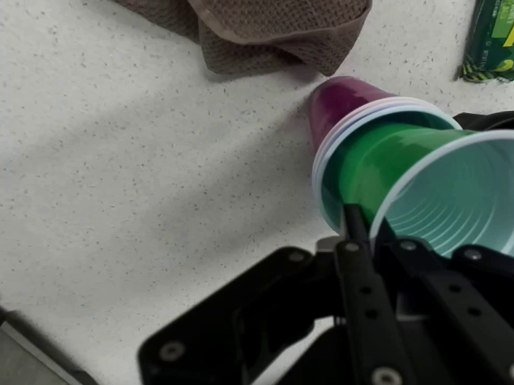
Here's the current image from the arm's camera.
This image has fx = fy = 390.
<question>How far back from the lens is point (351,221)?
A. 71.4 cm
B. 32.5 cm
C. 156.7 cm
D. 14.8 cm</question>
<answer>D.</answer>
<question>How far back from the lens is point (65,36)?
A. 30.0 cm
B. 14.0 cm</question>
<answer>A.</answer>
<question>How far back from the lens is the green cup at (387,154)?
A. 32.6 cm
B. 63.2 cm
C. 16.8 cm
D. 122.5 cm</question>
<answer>C.</answer>
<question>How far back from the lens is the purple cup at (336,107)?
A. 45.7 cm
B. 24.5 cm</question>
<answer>B.</answer>
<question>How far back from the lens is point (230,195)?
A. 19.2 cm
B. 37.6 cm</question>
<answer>B.</answer>
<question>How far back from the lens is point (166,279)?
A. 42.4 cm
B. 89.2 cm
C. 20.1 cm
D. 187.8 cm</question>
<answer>A.</answer>
